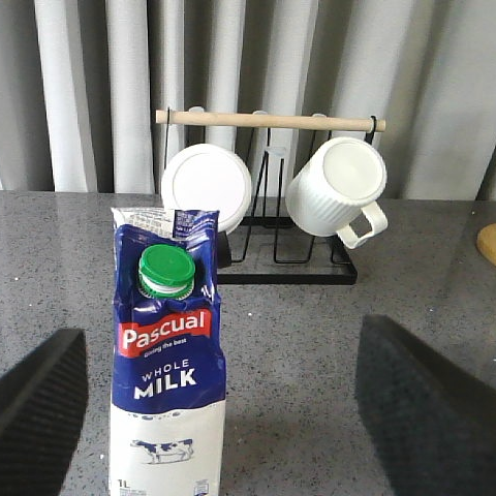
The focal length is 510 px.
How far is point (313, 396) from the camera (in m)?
0.45
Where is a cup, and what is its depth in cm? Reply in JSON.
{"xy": [339, 185], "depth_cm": 49.1}
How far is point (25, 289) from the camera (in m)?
0.53
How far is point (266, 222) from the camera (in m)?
0.67
